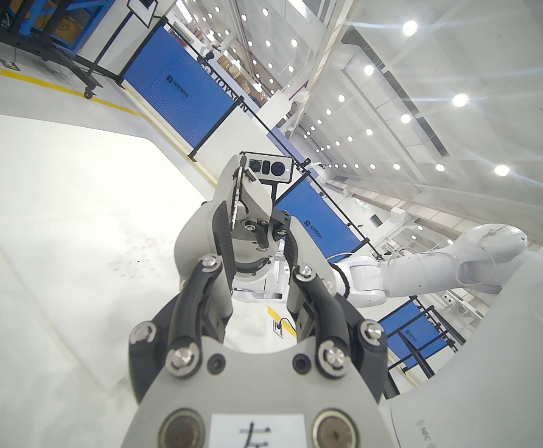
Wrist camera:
<question>Pick the nearer of the spot at pixel (407, 313) and the spot at pixel (398, 108).</question>
<answer>the spot at pixel (407, 313)</answer>
<question>From where the camera is, is the spot at pixel (185, 120) the more distant one compared to the spot at pixel (406, 119)?</question>
<answer>no</answer>
<question>Find the distance between the spot at pixel (415, 435) and the camera.</question>
<answer>approximately 0.25 meters</answer>
<question>From where this photo was taken, how far away is the spot at pixel (314, 87)?</question>
<answer>approximately 6.84 meters</answer>
<question>What's the depth of the spot at pixel (414, 237) in this frame?</question>
<answer>approximately 6.63 meters</answer>
<question>Between the spot at pixel (415, 435) and the spot at pixel (314, 87), what's the distance?</question>
<answer>approximately 8.42 meters</answer>
